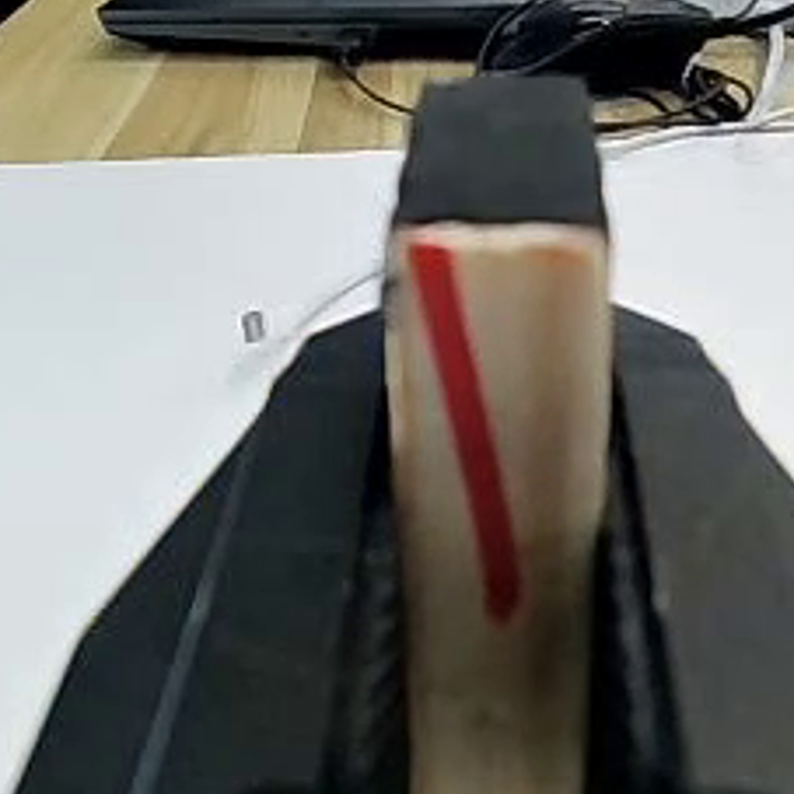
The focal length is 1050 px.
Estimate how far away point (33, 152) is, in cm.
45.3
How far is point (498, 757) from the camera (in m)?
0.073
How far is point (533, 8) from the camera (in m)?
0.502
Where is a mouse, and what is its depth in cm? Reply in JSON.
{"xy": [631, 43], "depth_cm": 48.3}
